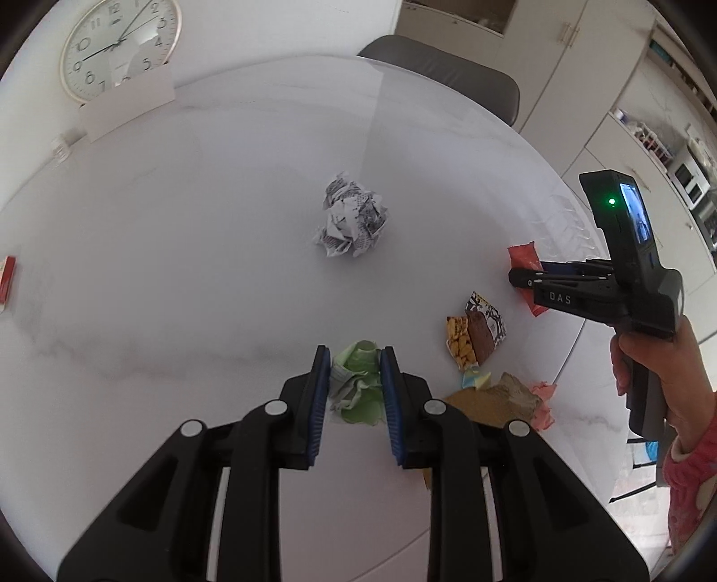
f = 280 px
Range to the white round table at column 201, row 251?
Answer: It's about 21.2 cm away.
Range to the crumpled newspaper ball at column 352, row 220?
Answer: It's about 19.2 cm away.
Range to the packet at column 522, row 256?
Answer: It's about 23.3 cm away.
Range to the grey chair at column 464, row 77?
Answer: It's about 53.2 cm away.
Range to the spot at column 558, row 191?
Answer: It's about 37.4 cm away.
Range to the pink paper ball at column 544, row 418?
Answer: It's about 16.2 cm away.
